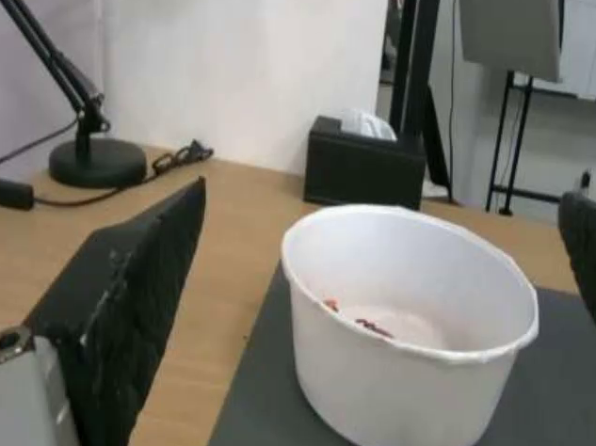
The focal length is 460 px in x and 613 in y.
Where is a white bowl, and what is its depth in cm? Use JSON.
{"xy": [412, 395], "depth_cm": 32.0}
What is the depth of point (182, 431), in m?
0.353
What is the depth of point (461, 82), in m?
2.812
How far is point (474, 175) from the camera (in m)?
2.941
